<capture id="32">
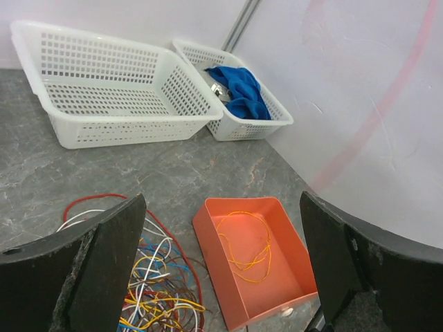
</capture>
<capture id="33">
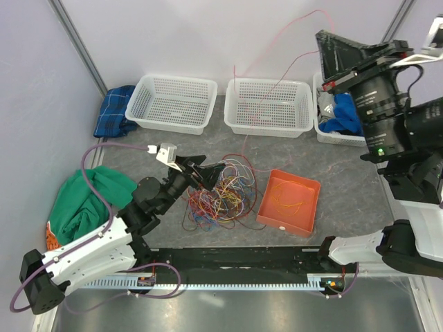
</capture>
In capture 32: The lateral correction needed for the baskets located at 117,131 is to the left.
